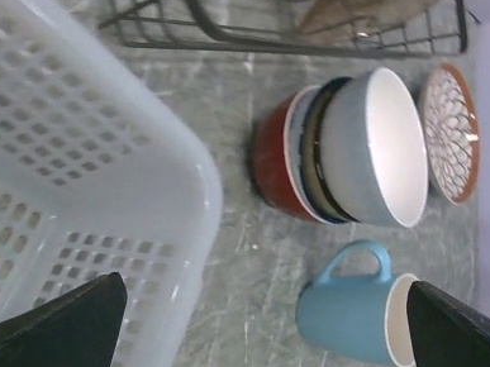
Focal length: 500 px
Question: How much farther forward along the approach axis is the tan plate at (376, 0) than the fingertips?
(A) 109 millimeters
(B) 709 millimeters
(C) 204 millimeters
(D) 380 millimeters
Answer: (D)

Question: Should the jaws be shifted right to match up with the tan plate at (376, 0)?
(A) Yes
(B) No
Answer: (A)

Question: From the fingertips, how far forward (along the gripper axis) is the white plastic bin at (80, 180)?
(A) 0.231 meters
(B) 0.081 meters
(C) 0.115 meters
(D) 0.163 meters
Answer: (C)

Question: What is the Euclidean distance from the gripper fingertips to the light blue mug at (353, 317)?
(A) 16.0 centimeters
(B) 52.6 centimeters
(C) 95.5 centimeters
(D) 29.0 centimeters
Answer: (D)

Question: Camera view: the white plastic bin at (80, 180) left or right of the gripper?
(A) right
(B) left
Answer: (B)

